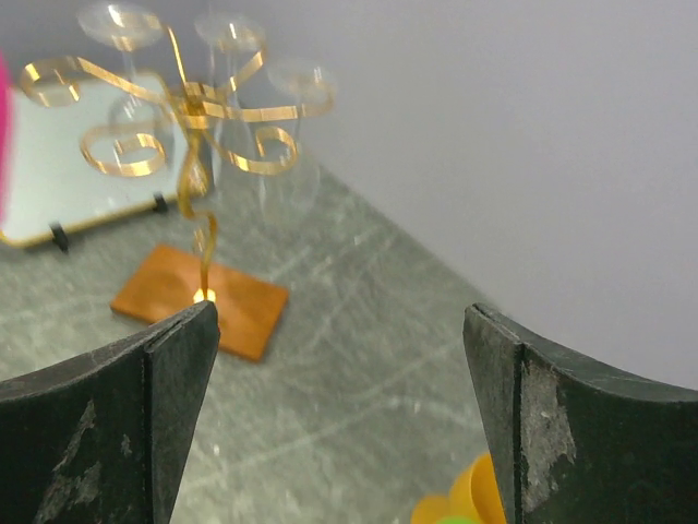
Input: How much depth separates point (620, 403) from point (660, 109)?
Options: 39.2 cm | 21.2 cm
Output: 39.2 cm
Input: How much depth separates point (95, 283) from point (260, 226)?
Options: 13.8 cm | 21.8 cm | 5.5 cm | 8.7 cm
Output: 13.8 cm
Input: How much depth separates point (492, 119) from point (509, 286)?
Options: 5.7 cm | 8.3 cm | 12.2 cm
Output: 12.2 cm
